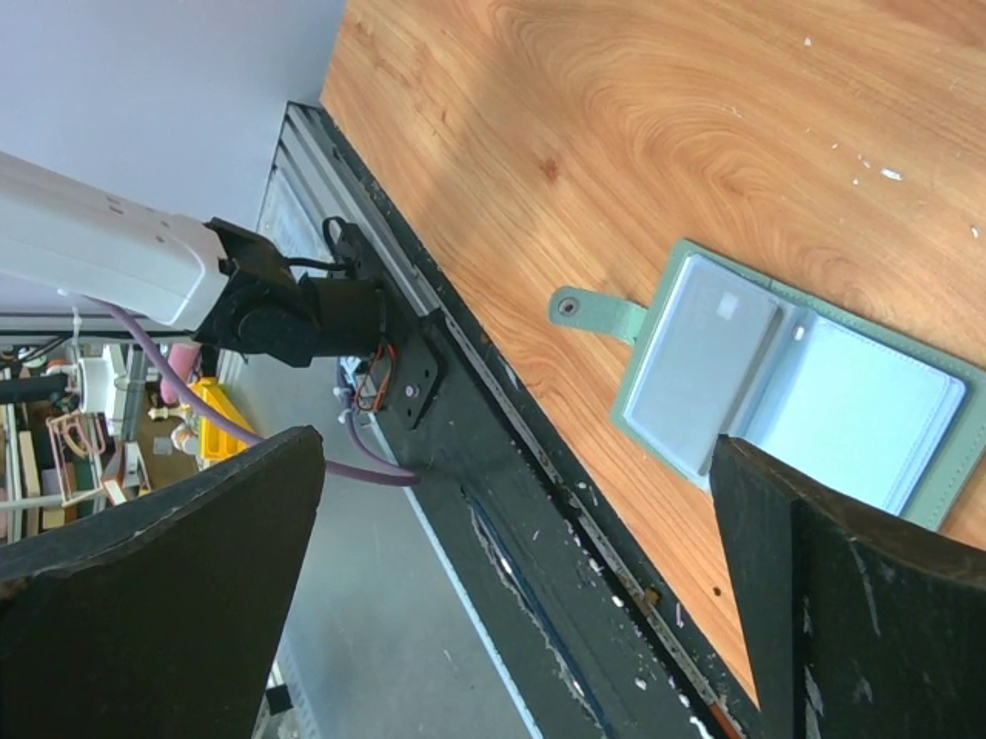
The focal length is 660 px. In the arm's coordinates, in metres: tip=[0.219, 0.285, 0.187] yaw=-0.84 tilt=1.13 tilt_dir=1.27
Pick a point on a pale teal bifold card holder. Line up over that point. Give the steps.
Pale teal bifold card holder: at (766, 368)
Going straight down, the gripper lands at: (841, 413)
Offset right in the image ~ -0.031 m
Offset up in the image ~ 0.018 m
Image right, in the arm's axes = (cos(yaw), sin(yaw)) = (cos(-0.84), sin(-0.84)) = (0.667, -0.745)
Image up, in the arm's axes = (-sin(yaw), cos(yaw)) = (0.745, 0.667)
Move = offset right * image right + offset up * image up = -0.031 * (0.667, -0.745) + 0.018 * (0.745, 0.667) = (-0.007, 0.035) m
Goal = tip + move = (0.219, 0.285) + (-0.007, 0.035) = (0.212, 0.320) m
Distance to move = sqrt((-0.007)**2 + 0.035**2) = 0.036 m
Lined up already (within 0.02 m)? 0.036 >= 0.02, so no
